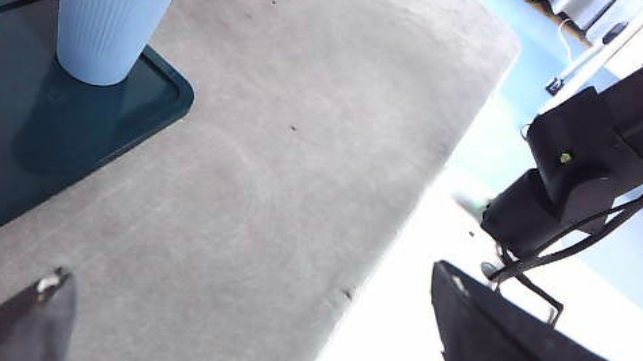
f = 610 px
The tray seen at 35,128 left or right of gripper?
left
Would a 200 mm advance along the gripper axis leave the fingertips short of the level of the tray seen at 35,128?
yes
